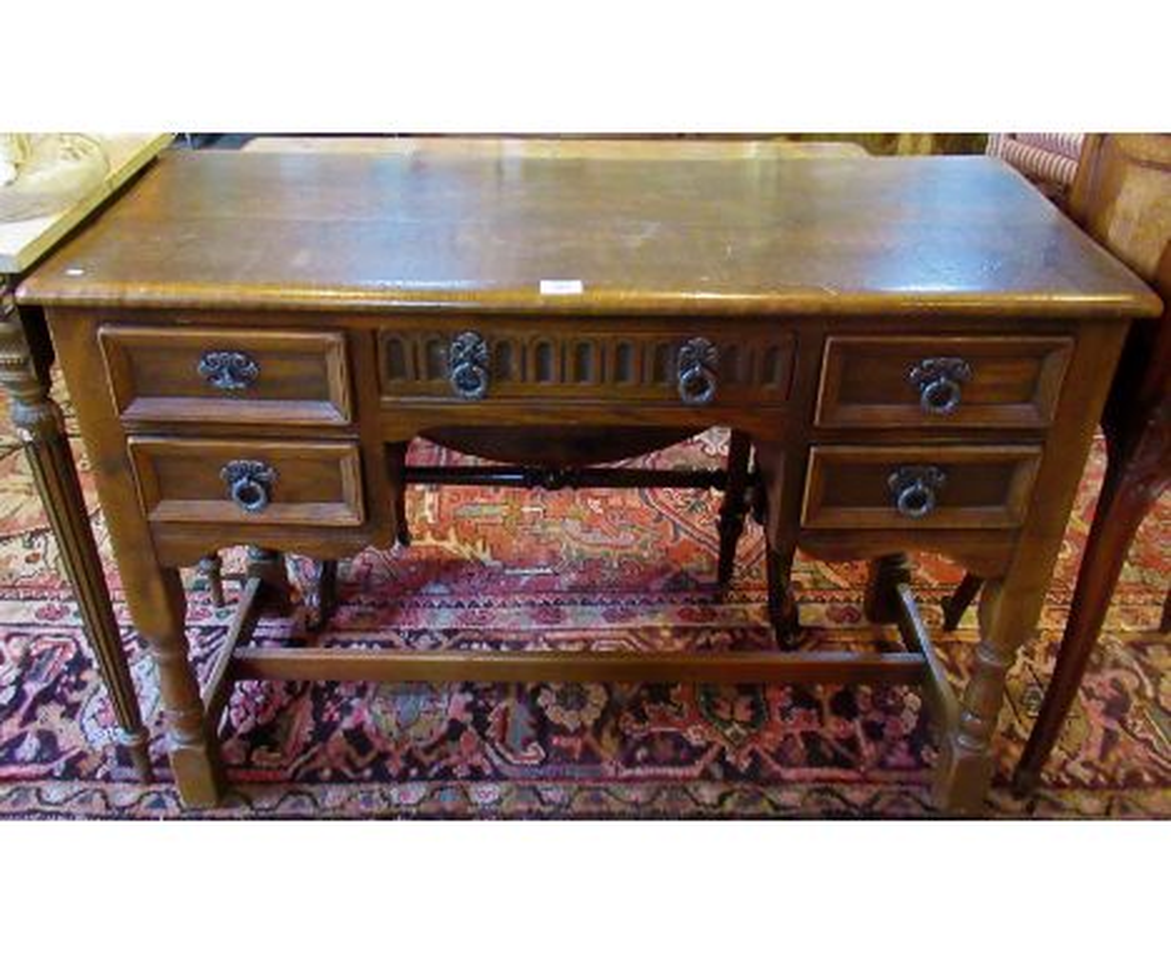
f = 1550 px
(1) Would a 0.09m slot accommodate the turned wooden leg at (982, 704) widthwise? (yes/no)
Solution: yes
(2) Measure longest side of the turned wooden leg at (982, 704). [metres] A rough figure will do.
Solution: 0.3
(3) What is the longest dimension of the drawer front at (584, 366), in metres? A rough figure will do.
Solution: 0.5
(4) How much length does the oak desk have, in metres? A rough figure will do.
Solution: 1.2
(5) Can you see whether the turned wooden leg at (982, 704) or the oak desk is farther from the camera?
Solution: turned wooden leg
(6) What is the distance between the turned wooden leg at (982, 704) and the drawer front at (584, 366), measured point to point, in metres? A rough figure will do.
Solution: 0.7
